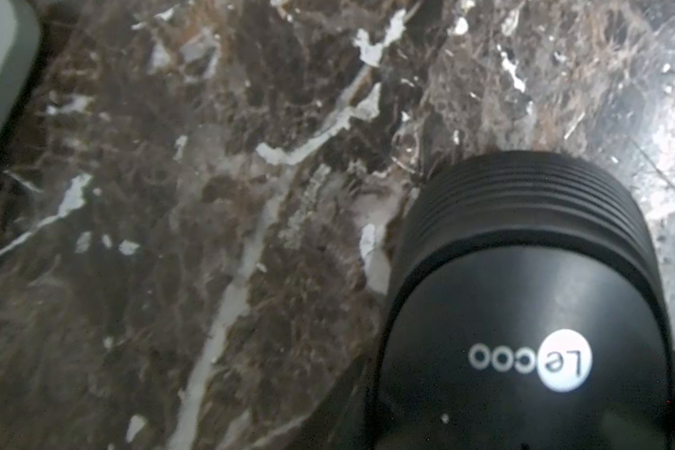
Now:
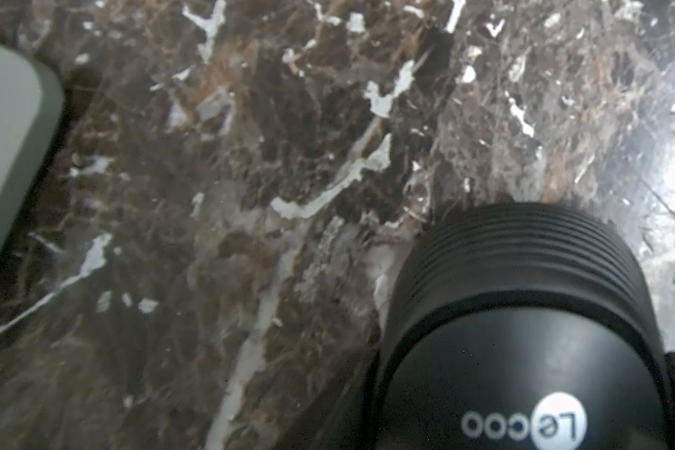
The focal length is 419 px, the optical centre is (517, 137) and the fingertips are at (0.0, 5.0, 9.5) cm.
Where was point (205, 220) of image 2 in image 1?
[188, 163]
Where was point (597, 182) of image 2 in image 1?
[586, 140]
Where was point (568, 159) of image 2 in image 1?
[558, 116]
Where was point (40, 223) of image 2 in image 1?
[16, 161]
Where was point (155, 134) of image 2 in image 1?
[137, 75]
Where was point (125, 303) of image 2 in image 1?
[105, 244]
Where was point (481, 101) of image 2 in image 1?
[473, 54]
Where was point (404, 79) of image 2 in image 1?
[395, 28]
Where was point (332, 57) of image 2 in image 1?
[322, 3]
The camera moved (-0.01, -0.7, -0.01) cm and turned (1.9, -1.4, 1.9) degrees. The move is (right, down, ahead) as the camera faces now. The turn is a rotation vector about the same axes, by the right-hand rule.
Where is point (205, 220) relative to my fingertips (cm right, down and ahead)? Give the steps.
Match in image 1: (188, 163)
Lens distortion: small, but non-square pixels can throw off triangulation
Depth by eye ≈ 10.0 cm
Right of the camera ≈ -7.5 cm
Down from the camera ≈ 1.8 cm
Offset = (right, down, depth) - fingertips = (-7.5, 1.8, 10.0) - (0.0, 5.0, 9.5) = (-7.5, -3.2, 0.5) cm
Is that point where the fingertips would close? no
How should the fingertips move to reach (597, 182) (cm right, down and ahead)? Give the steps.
Match in image 1: (586, 140)
Lens distortion: small, but non-square pixels can throw off triangulation
Depth by eye ≈ 10.2 cm
Right of the camera = (x - centre x) * depth / focal length = (597 - 517) * 10.2 / 419 = 1.9 cm
Down from the camera = (y - centre y) * depth / focal length = (182 - 137) * 10.2 / 419 = 1.1 cm
Offset = (right, down, depth) - fingertips = (1.9, 1.1, 10.2) - (0.0, 5.0, 9.5) = (1.9, -3.9, 0.7) cm
Is that point where the fingertips would close? no
